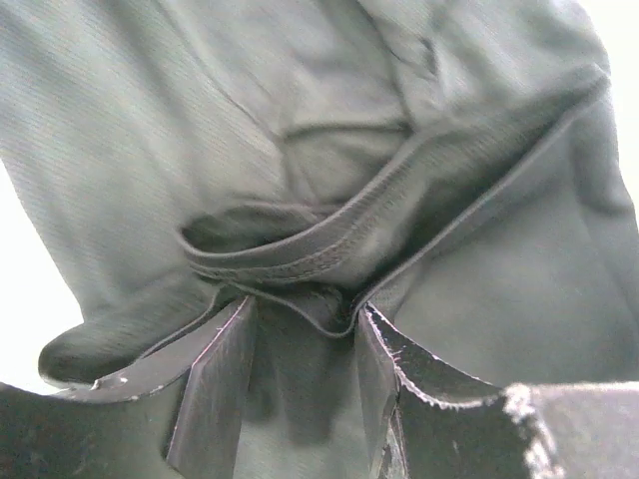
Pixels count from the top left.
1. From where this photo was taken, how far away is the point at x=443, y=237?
approximately 15.2 cm
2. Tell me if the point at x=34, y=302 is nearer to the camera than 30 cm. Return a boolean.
true
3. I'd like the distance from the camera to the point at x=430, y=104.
approximately 14.3 cm
